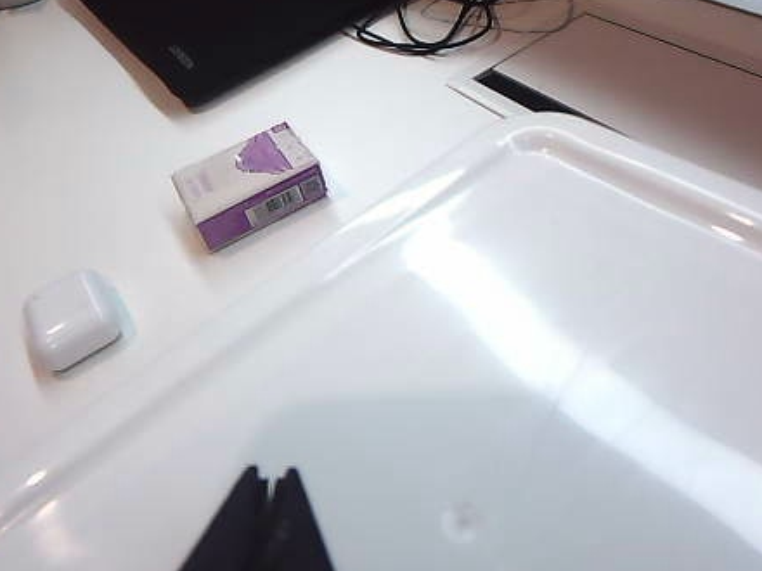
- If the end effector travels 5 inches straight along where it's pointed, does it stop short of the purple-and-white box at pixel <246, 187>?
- yes
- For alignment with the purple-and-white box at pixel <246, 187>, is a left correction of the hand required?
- yes
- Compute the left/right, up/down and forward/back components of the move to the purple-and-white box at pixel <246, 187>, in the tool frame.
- 2.0 inches to the left / 5.4 inches down / 11.9 inches forward
